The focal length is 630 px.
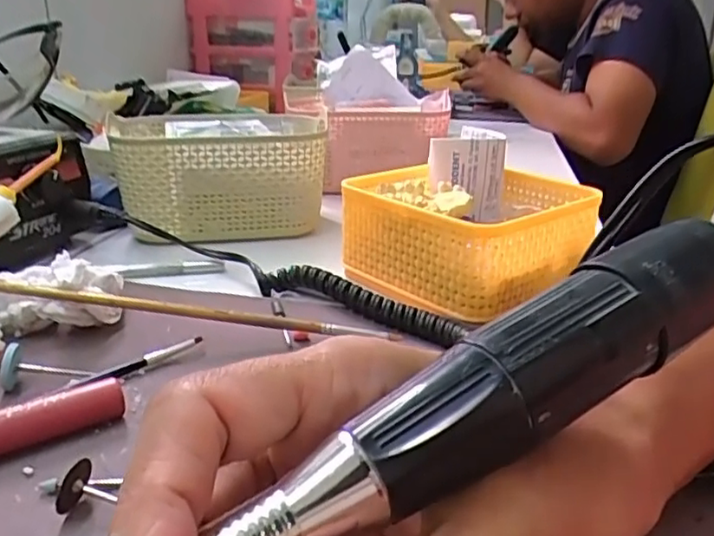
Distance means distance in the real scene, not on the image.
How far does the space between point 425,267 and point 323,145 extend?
0.542 feet

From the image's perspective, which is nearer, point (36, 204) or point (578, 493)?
point (578, 493)

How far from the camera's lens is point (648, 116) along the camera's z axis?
3.479 feet

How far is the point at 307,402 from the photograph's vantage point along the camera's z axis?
132 mm

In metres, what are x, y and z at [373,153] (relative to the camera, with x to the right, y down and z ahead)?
(0.016, -0.116, 0.636)

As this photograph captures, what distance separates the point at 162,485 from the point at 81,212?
0.415 m

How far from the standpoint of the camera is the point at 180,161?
46.3 cm

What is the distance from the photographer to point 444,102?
648 millimetres

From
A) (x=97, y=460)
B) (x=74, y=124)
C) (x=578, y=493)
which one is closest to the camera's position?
(x=578, y=493)

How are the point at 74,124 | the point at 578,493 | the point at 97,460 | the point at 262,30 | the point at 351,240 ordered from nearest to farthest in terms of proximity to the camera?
1. the point at 578,493
2. the point at 97,460
3. the point at 351,240
4. the point at 74,124
5. the point at 262,30

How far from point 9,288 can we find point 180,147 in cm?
17.6

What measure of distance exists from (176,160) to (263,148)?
6.4 cm

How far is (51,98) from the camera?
632 millimetres

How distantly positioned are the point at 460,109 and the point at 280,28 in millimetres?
463

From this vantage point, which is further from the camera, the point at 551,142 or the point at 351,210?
the point at 551,142

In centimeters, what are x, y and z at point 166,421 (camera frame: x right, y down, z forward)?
(-3.4, 2.7, 11.3)

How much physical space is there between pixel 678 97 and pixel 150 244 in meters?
1.007

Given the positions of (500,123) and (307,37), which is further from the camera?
(500,123)

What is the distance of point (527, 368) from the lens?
12.7 centimetres

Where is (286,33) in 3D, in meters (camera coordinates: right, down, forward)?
(-0.116, -0.386, 1.039)

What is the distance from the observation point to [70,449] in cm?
25.1

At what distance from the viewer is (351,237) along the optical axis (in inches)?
16.53

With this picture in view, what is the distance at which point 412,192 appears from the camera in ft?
1.379
